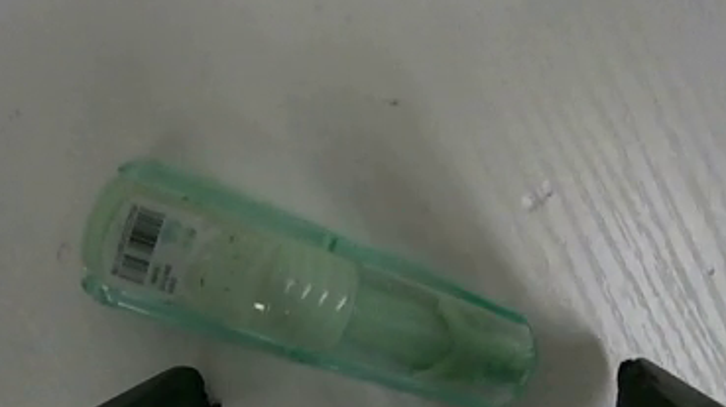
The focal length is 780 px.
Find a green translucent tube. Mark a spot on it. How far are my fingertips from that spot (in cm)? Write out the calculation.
Where the fingertips would meet: pixel (409, 381), depth ≈ 14.9 cm
Green translucent tube: pixel (181, 250), depth ≈ 13.7 cm
Forward = object depth − fingertip depth = 13.7 − 14.9 = -1.2 cm
Right of the fingertips ≈ -4.0 cm
Down from the fingertips ≈ -2.5 cm
Straight-line distance = √(forward² + right² + down²) = √((-1.2)² + (-4.0)² + (-2.5)²) = 4.9 cm
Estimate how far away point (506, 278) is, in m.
0.15
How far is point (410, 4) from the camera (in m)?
0.14
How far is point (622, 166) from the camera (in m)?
0.15
